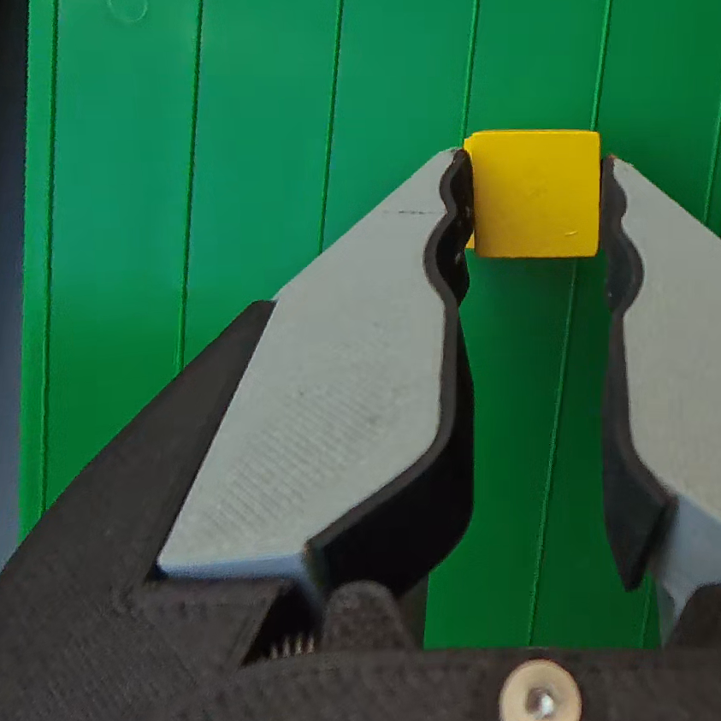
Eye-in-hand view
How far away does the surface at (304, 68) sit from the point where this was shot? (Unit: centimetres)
Approx. 17.6 centimetres

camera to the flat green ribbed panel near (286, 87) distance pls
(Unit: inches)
Approx. 7.0 inches

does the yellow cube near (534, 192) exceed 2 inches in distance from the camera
Yes

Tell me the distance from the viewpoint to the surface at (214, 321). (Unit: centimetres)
Approx. 20.1 centimetres

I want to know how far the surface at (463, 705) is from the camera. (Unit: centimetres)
Approx. 5.5 centimetres

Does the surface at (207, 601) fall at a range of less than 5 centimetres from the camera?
No

